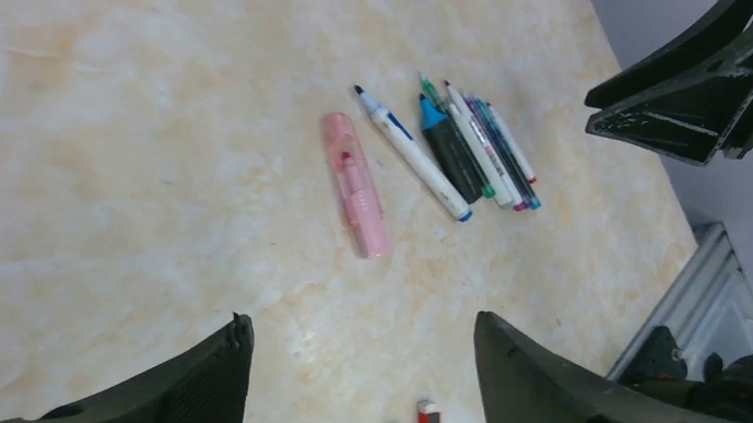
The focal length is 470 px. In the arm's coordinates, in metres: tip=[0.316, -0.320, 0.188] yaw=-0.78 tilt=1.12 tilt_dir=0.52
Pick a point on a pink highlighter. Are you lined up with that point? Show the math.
Pink highlighter: at (344, 150)
Spot straight below the gripper: (233, 335)
Error right in the picture ≈ 0.071 m
Error up in the picture ≈ 0.135 m
Picture right, in the arm's axes = (cos(yaw), sin(yaw)) = (cos(-0.78), sin(-0.78)) = (0.711, -0.703)
Picture up, in the arm's axes = (-sin(yaw), cos(yaw)) = (0.703, 0.711)
Move = error right × picture right + error up × picture up = 0.071 × (0.711, -0.703) + 0.135 × (0.703, 0.711) = (0.145, 0.046) m
Target = tip + move = (0.316, -0.320) + (0.145, 0.046) = (0.461, -0.274) m
Distance to move = √(0.145² + 0.046²) = 0.152 m
Lined up (within 0.02 m)? 0.152 ≥ 0.02, so no
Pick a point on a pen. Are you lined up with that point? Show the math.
Pen: at (384, 119)
Spot straight below the gripper: (233, 335)
Error right in the picture ≈ 0.101 m
Error up in the picture ≈ 0.164 m
Picture right, in the arm's axes = (cos(yaw), sin(yaw)) = (cos(-0.78), sin(-0.78)) = (0.711, -0.703)
Picture up, in the arm's axes = (-sin(yaw), cos(yaw)) = (0.703, 0.711)
Move = error right × picture right + error up × picture up = 0.101 × (0.711, -0.703) + 0.164 × (0.703, 0.711) = (0.187, 0.046) m
Target = tip + move = (0.316, -0.320) + (0.187, 0.046) = (0.503, -0.274) m
Distance to move = √(0.187² + 0.046²) = 0.193 m
Lined up (within 0.02 m)? 0.193 ≥ 0.02, so no
